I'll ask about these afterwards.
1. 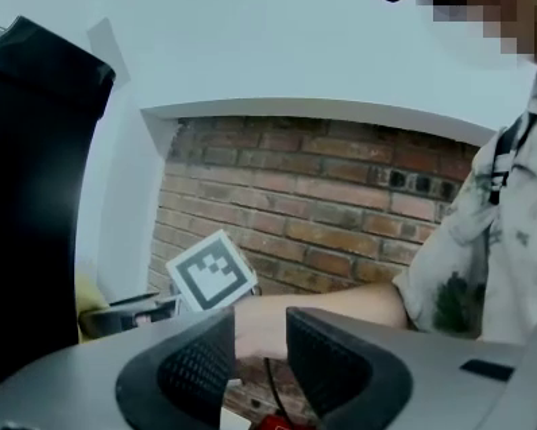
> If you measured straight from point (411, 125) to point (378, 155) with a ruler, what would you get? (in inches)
about 4.5 inches
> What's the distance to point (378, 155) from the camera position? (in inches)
about 18.4 inches
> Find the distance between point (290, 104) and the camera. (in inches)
about 16.5 inches
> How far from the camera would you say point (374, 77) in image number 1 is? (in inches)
about 12.8 inches
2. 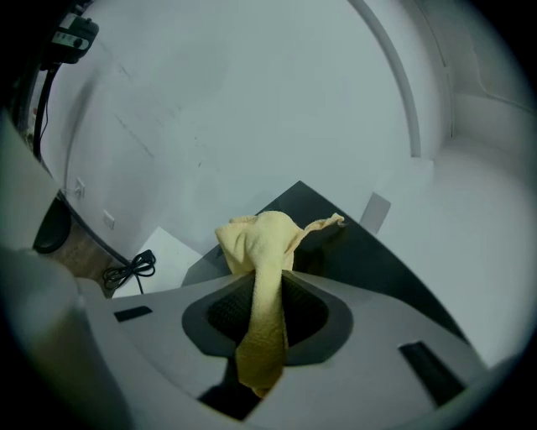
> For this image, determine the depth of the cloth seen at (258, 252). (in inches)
about 4.5 inches
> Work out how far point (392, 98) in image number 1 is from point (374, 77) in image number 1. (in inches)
about 2.2 inches
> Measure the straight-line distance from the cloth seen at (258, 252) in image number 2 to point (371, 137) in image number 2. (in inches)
about 30.1 inches
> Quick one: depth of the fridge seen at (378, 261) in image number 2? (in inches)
about 3.2 inches
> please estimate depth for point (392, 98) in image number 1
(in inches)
about 12.6 inches
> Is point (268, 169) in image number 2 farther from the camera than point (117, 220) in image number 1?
no
